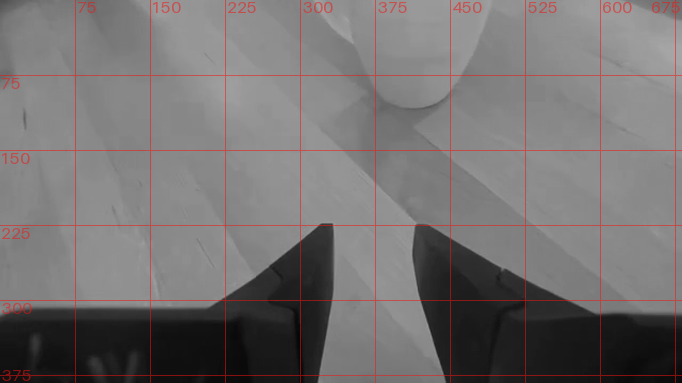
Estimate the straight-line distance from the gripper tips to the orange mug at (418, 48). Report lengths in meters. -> 0.133
